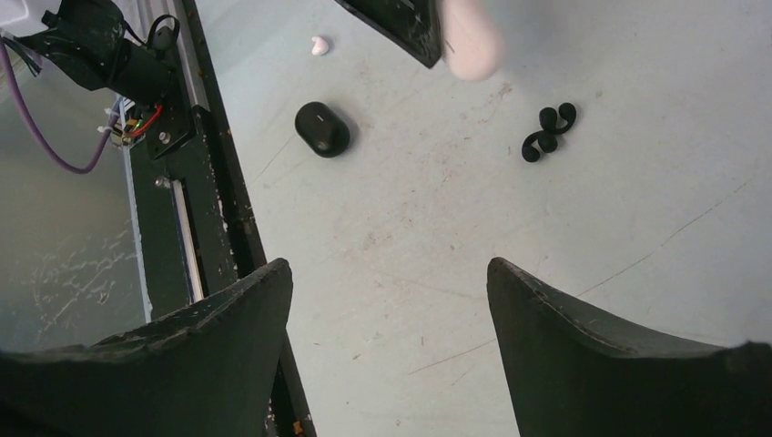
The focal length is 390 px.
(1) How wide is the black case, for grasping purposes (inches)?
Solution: 1.5
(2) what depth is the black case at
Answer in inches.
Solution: 14.4
